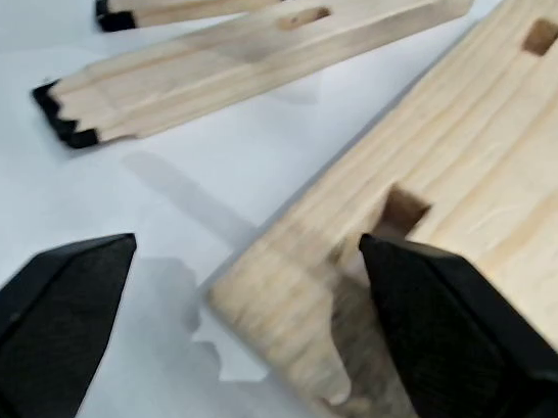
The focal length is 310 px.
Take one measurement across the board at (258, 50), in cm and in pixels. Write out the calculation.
Physical size ≈ 4.3 cm
Edges: (247, 14), (271, 88)
Size in pixels = √((271 - 247)² + (88 - 14)²) = 78 px
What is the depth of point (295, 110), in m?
0.159
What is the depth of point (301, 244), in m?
0.103
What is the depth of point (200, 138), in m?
0.151
